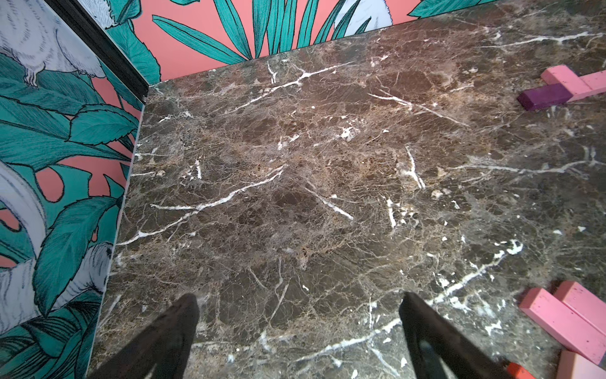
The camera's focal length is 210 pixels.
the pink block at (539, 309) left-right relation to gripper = right
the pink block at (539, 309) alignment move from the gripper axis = 25.4 cm right, 12.3 cm down
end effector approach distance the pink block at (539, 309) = 8.0 cm
